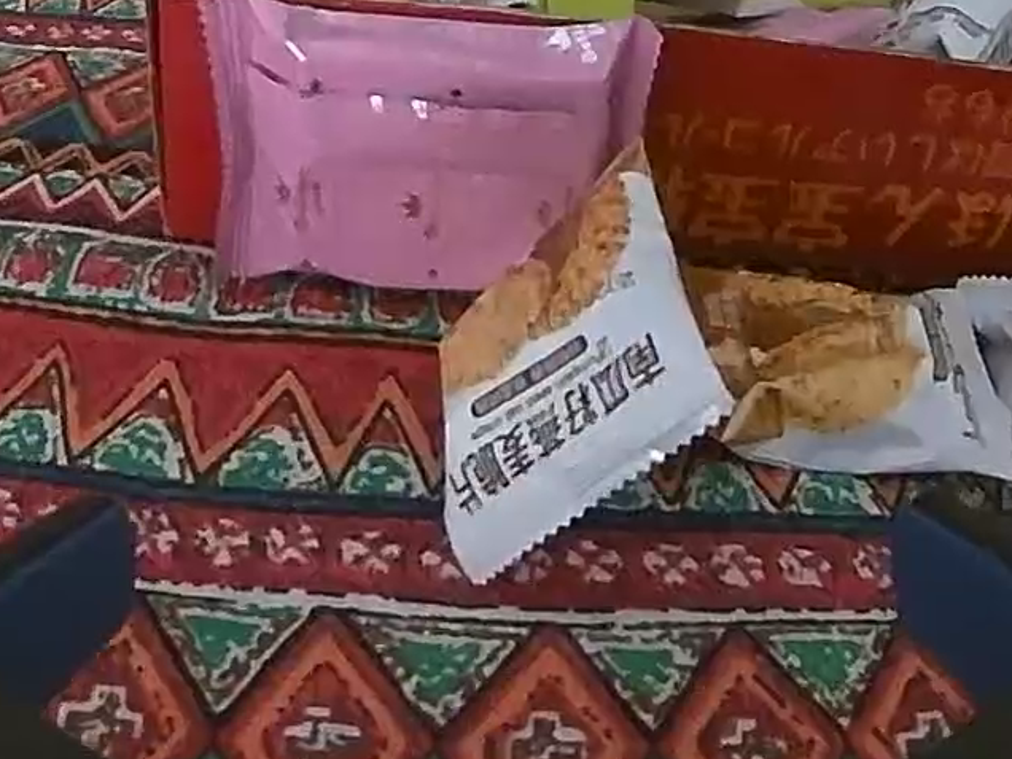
- If you pull the orange cardboard box located at (x=990, y=174) toward the centre of the photo, on which side of it are you, left or right?
- Left.
- Which side of the frame, right or left, holds the orange cardboard box located at (x=990, y=174)?
- Right.
